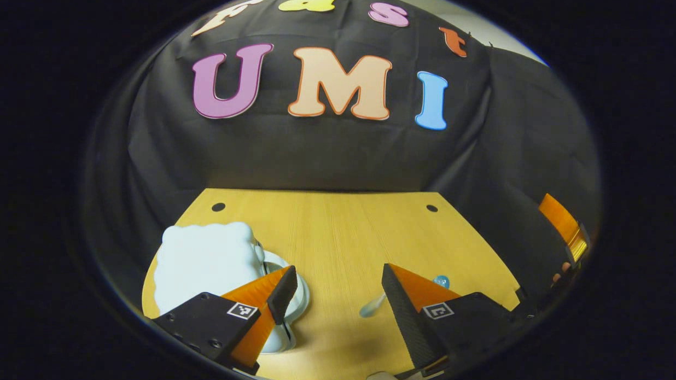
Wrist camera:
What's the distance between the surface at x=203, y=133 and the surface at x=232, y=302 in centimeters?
64.3 cm.

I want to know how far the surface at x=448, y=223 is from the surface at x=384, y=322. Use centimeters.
45.8 cm.

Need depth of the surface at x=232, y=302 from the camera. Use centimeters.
6.4 cm.

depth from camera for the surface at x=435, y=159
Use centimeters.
63.9 cm.

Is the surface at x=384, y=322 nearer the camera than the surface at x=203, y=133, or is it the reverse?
The surface at x=384, y=322.

